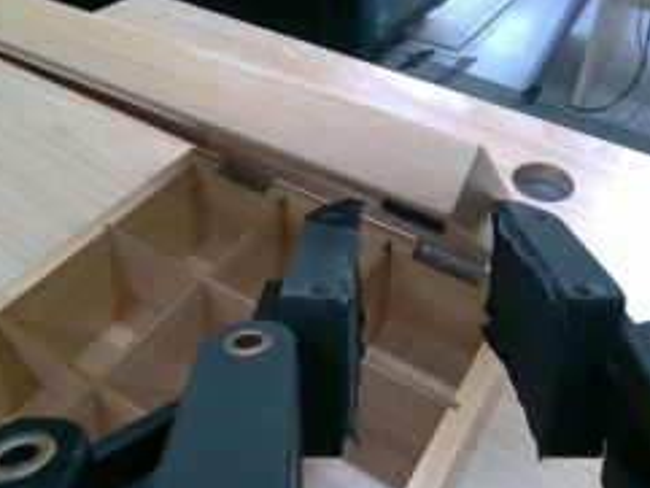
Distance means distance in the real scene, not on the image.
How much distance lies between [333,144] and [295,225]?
0.266m

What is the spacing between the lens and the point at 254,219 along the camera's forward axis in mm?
369

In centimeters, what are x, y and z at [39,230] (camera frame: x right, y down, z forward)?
(-20.3, -1.0, 44.0)

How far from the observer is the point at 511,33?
1995 mm

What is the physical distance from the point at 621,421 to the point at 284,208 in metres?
0.281

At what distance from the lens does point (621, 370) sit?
0.224 feet

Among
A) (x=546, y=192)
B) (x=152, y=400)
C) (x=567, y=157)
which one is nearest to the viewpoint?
(x=152, y=400)

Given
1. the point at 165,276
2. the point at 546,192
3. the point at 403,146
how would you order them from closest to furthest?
1. the point at 403,146
2. the point at 165,276
3. the point at 546,192

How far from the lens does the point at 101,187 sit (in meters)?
0.471

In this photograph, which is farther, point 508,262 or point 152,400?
point 152,400

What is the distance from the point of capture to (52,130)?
527 mm

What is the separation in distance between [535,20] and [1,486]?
231.9cm

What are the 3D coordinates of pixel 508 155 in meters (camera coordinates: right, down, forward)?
(0.155, -0.075, 0.479)

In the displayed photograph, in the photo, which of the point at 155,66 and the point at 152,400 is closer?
the point at 155,66

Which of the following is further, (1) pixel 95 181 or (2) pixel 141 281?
(1) pixel 95 181

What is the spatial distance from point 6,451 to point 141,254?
277mm

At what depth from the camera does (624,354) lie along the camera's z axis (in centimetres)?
6.7

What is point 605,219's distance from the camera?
42.1cm

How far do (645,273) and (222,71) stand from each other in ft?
1.240

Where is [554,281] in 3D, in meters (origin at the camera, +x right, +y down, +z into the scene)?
(0.030, 0.005, 0.074)

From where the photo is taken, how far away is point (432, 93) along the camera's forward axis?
0.552 metres

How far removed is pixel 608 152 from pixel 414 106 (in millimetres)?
176

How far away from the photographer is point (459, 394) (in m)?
0.248
